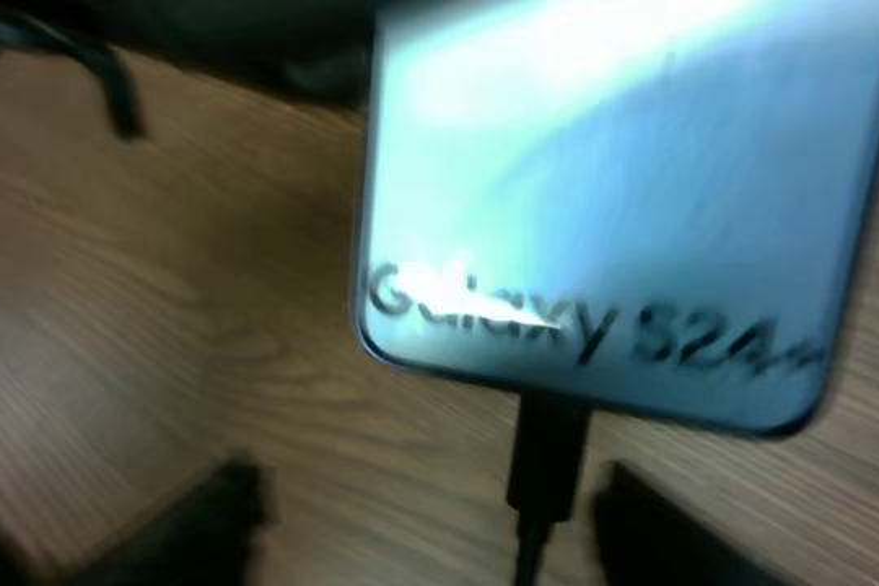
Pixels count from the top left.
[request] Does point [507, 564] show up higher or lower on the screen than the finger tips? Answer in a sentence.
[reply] In the image, point [507, 564] appears lower than the finger tips.
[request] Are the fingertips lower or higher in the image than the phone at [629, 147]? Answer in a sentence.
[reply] The fingertips are lower in the image.
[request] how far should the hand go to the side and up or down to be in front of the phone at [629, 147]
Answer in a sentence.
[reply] To point right at the phone at [629, 147], I need to shift 2.7 centimetres right and 5.9 centimetres up.
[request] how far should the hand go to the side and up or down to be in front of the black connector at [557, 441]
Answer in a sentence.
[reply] To point right at the black connector at [557, 441], I need to shift 2.2 centimetres right and 0.7 centimetres up.
